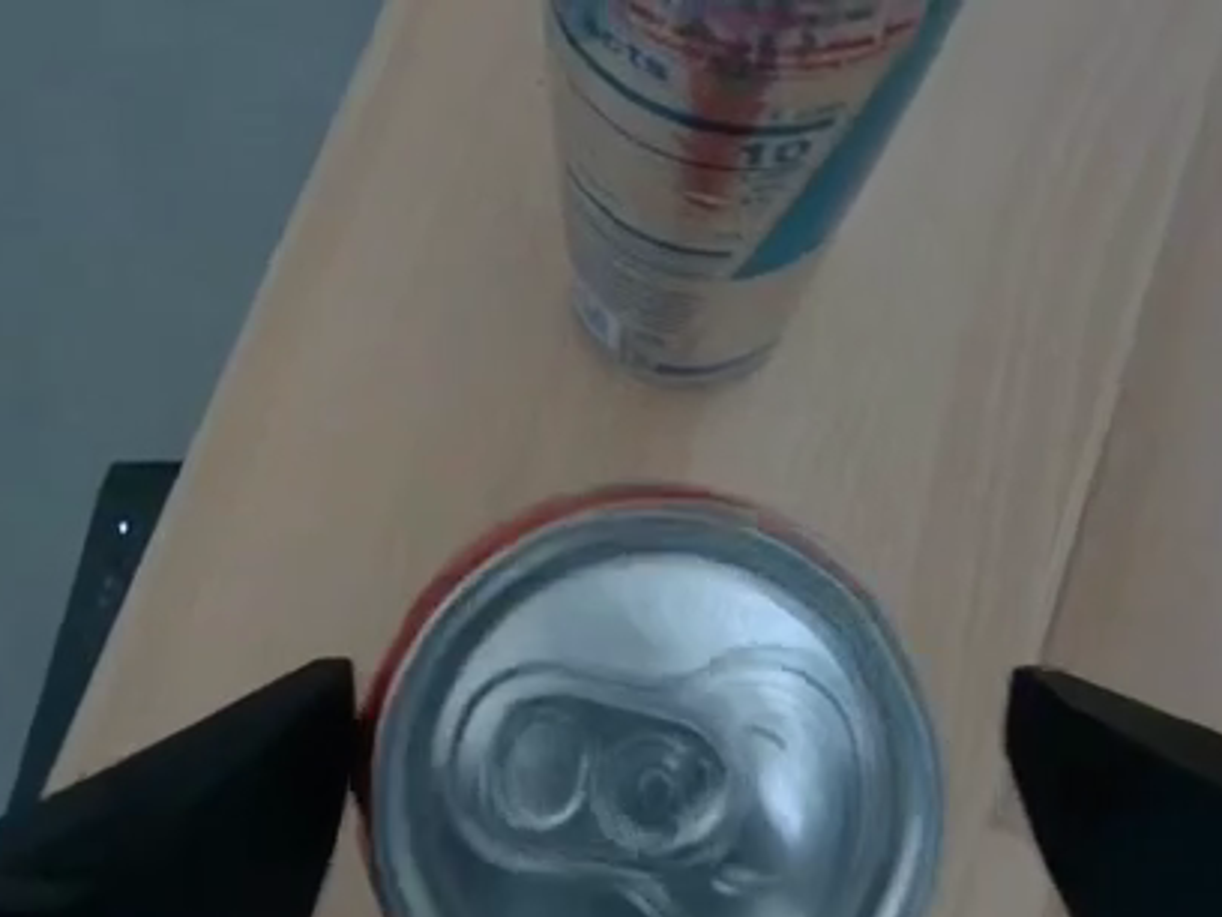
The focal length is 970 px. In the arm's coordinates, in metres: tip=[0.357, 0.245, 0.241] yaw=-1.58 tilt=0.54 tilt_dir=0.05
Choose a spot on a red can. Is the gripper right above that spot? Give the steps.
Red can: at (660, 786)
Spot straight below the gripper: (710, 719)
Error right in the image ≈ -0.006 m
Error up in the image ≈ -0.007 m
Image right, in the arm's axes = (cos(yaw), sin(yaw)) = (cos(-1.58), sin(-1.58)) = (-0.009, -1.000)
Image up, in the arm's axes = (-sin(yaw), cos(yaw)) = (1.000, -0.009)
Move = error right × image right + error up × image up = -0.006 × (-0.009, -1.000) + (-0.007) × (1.000, -0.009) = (-0.007, 0.006) m
Goal = tip + move = (0.357, 0.245) + (-0.007, 0.006) = (0.350, 0.251) m
Distance to move = √((-0.007)² + 0.006²) = 0.009 m
Lined up (within 0.02 m)? 0.009 < 0.02, so yes
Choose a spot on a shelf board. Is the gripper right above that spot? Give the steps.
Shelf board: at (1007, 391)
Spot straight below the gripper: (710, 719)
Error right in the image ≈ 0.074 m
Error up in the image ≈ 0.076 m
Image right, in the arm's axes = (cos(yaw), sin(yaw)) = (cos(-1.58), sin(-1.58)) = (-0.009, -1.000)
Image up, in the arm's axes = (-sin(yaw), cos(yaw)) = (1.000, -0.009)
Move = error right × image right + error up × image up = 0.074 × (-0.009, -1.000) + 0.076 × (1.000, -0.009) = (0.075, -0.075) m
Goal = tip + move = (0.357, 0.245) + (0.075, -0.075) = (0.432, 0.170) m
Distance to move = √(0.075² + (-0.075)²) = 0.106 m
Lined up (within 0.02 m)? 0.106 ≥ 0.02, so no
